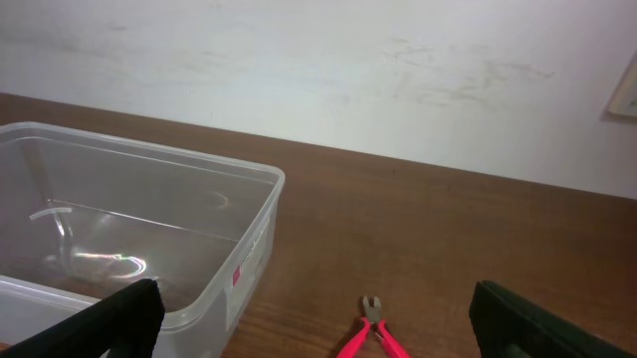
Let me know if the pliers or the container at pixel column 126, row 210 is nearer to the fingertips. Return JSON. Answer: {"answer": "pliers"}
